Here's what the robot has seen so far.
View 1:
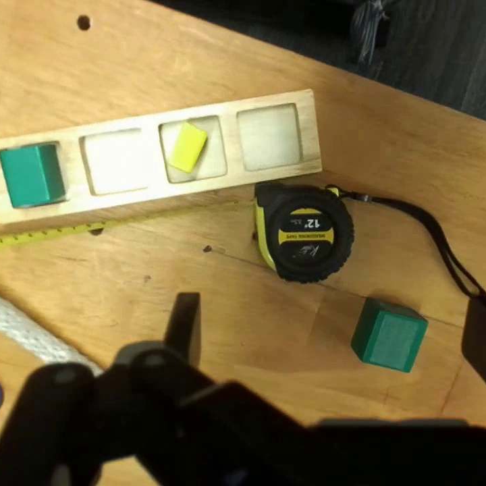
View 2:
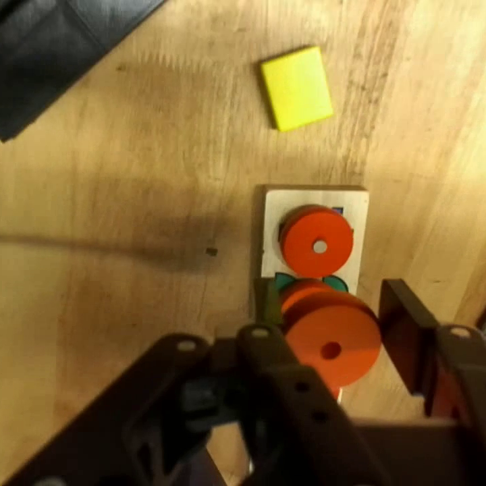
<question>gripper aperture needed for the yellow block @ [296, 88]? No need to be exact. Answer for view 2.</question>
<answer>roughly 0.03 m</answer>
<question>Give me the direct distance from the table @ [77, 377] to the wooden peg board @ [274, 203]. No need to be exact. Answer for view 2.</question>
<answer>Roughly 0.16 m in a straight line.</answer>
